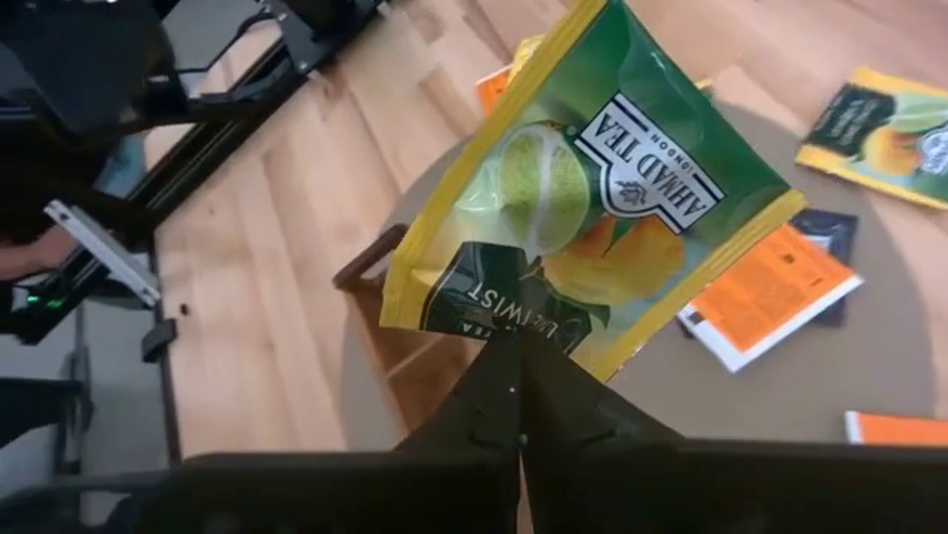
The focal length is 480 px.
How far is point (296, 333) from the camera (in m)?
0.444
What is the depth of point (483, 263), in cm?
10.1
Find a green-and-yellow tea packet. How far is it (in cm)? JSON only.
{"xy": [594, 193], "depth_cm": 9.7}
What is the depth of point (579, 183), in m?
0.096
